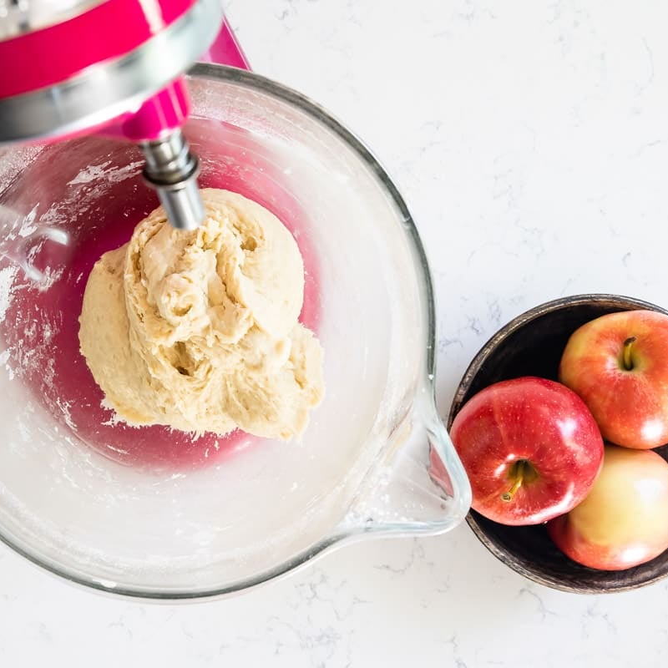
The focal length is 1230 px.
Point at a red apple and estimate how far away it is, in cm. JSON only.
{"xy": [527, 448], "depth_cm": 57.3}
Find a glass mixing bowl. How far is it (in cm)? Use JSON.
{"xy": [158, 473], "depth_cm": 57.0}
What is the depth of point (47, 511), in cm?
55.2
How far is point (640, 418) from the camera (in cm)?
58.2
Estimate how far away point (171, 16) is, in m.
0.383
